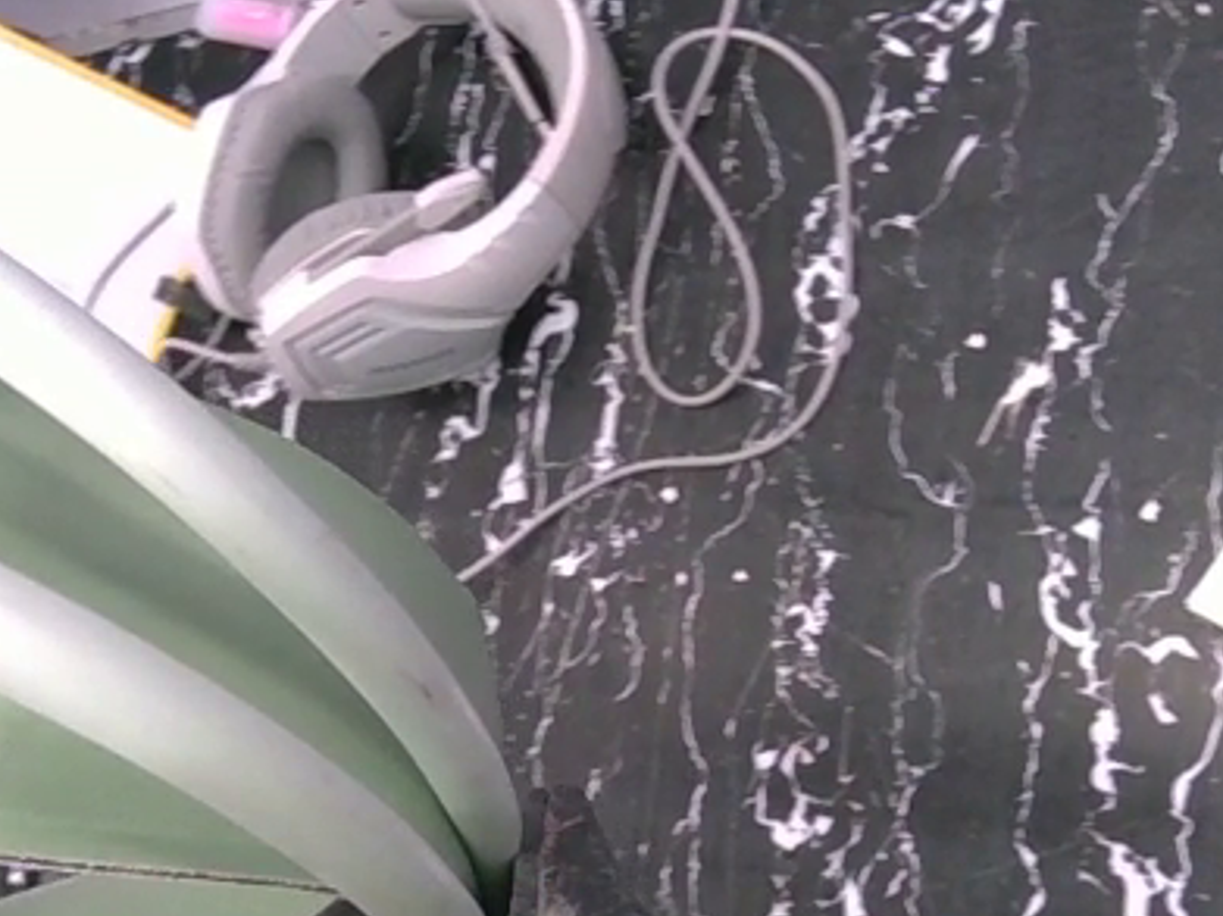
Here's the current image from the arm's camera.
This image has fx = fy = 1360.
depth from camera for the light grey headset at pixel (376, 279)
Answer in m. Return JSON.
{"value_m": 0.549}
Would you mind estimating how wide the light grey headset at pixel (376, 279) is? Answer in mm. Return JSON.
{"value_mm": 186}
